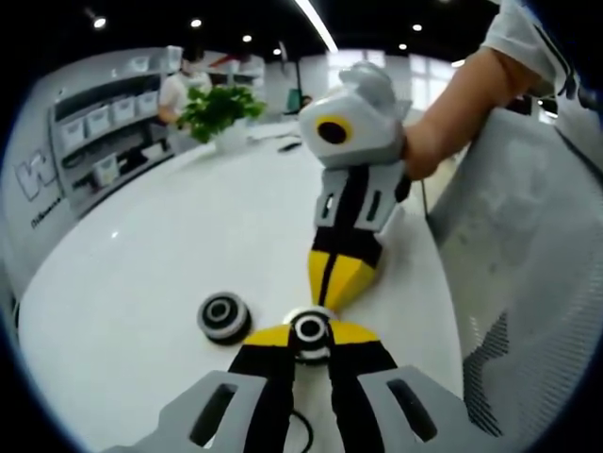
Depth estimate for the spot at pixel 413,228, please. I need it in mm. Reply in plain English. The camera sees the spot at pixel 413,228 at a depth of 228 millimetres.
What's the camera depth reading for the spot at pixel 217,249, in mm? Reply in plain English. The spot at pixel 217,249 appears at a camera distance of 225 millimetres.
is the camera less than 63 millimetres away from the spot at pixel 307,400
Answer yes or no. no
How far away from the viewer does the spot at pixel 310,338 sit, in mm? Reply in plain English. In camera coordinates, the spot at pixel 310,338 has a depth of 111 millimetres.
